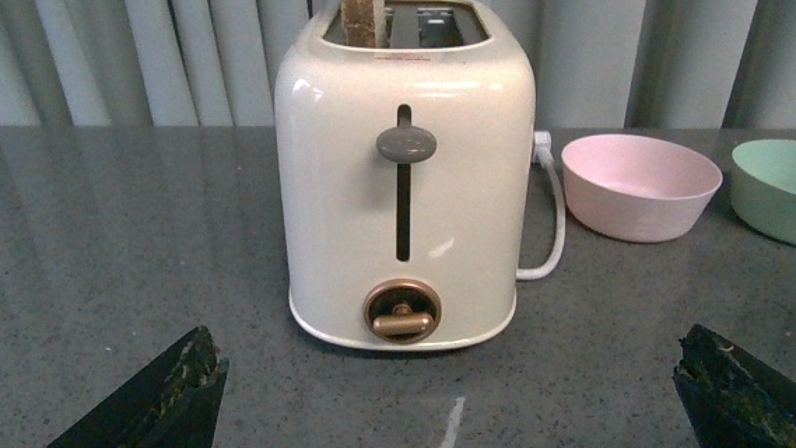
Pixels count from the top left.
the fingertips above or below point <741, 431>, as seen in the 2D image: Above.
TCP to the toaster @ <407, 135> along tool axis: 128 mm.
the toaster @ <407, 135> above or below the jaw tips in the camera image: Above.
